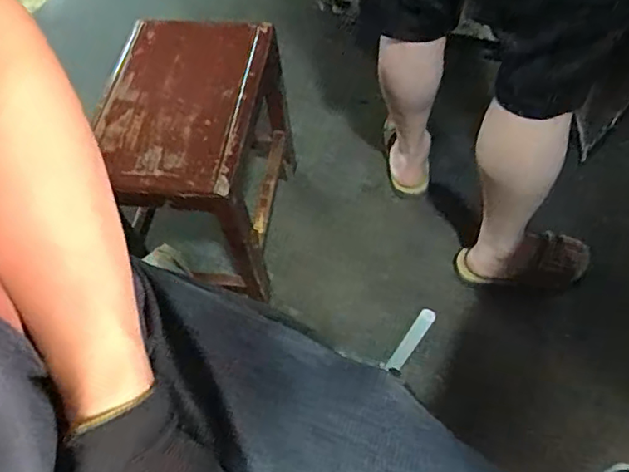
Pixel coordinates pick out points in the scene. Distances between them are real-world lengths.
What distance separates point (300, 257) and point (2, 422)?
95.9cm

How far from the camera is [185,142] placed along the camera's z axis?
0.804 metres

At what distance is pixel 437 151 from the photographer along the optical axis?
128.1cm

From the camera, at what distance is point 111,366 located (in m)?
0.272

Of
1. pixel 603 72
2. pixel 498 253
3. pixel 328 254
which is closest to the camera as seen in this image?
pixel 603 72

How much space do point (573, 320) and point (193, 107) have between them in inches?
31.76

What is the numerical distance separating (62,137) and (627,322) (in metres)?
1.082

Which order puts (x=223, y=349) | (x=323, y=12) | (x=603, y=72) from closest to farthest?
1. (x=223, y=349)
2. (x=603, y=72)
3. (x=323, y=12)

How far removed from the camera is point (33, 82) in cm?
28.8

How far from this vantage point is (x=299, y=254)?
47.00 inches

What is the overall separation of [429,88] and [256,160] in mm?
410

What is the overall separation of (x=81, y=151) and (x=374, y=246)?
88.9 cm

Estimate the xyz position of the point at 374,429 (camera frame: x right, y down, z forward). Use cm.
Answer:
(3.5, 11.2, 32.7)

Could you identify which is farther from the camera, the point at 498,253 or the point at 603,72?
the point at 498,253

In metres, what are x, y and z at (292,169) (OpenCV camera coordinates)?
(-0.047, -0.142, 1.194)

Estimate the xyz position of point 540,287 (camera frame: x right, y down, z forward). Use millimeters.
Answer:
(450, 103, 1120)

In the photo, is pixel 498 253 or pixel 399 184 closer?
pixel 498 253

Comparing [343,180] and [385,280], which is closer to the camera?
[385,280]

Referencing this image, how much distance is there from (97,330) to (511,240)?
88.0 cm

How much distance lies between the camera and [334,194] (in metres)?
1.239

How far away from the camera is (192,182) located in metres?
0.762

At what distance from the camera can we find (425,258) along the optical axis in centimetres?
112.1

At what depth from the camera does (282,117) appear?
112.7 centimetres
